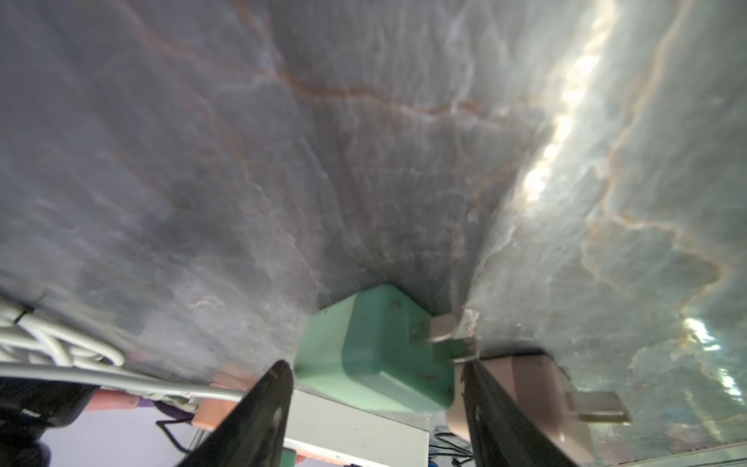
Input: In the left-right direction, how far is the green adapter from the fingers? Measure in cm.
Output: left by 0.3
